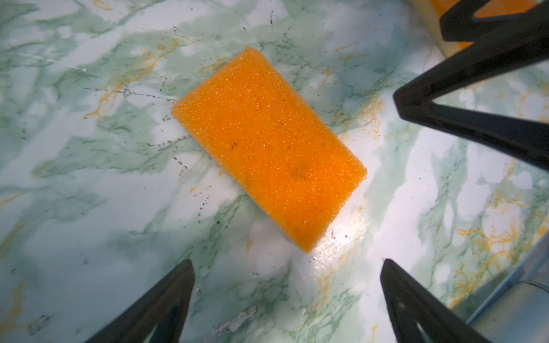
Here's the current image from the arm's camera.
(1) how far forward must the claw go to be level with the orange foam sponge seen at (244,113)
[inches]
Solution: 2.3 inches.
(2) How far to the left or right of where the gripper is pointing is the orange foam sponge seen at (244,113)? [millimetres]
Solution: Left: 25 millimetres.
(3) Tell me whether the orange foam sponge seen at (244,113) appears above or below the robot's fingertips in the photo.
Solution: Above.
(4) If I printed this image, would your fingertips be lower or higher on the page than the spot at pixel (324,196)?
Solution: Lower.
